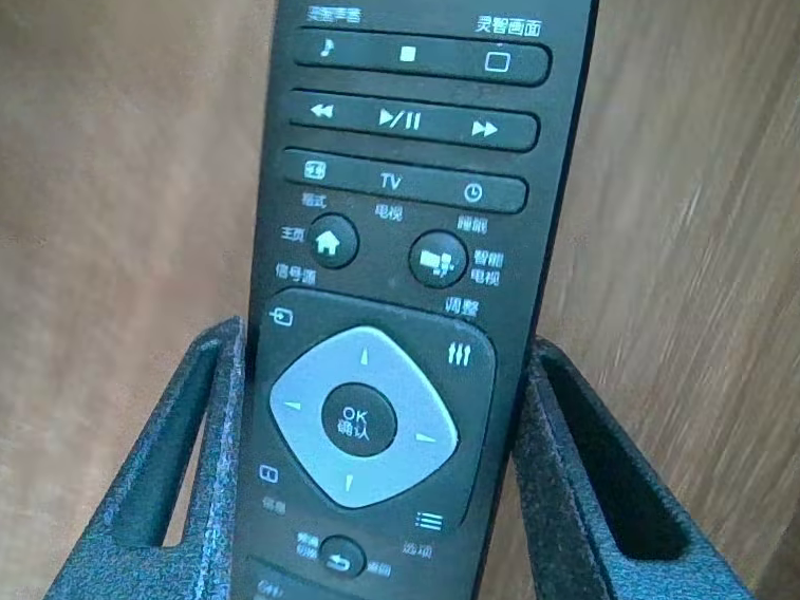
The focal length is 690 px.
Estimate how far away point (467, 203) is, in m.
0.107
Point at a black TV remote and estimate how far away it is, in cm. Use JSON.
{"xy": [429, 66], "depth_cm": 10.5}
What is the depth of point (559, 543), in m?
0.090
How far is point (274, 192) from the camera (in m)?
0.117
